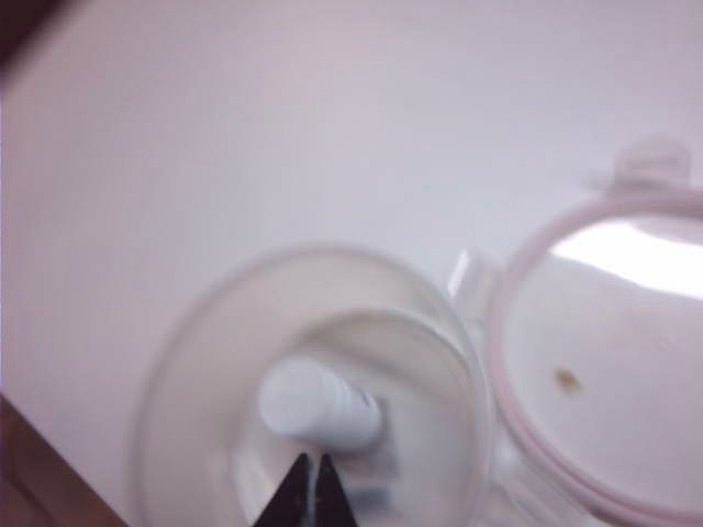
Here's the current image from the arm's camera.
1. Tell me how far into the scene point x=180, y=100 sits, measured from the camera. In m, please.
about 0.459 m
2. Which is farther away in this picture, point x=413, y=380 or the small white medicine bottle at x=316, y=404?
point x=413, y=380
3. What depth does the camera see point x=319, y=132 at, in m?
about 0.369 m
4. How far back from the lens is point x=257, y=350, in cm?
about 30.3 cm
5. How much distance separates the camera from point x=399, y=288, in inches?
about 11.3 in
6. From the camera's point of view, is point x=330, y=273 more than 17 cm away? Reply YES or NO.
YES
